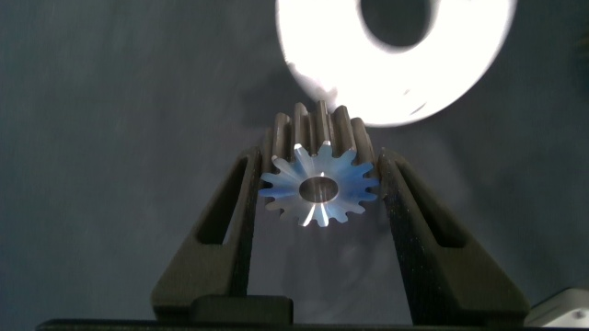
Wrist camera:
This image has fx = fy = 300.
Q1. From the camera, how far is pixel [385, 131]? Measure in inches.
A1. Around 8.0 inches.

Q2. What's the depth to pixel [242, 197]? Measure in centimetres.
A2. Around 9.2 centimetres.

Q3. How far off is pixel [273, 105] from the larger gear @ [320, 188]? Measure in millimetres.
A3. Around 96 millimetres.

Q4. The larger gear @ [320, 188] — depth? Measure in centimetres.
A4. Around 11.5 centimetres.

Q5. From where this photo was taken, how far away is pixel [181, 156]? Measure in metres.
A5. Around 0.200 metres.

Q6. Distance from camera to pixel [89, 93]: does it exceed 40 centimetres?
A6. No.

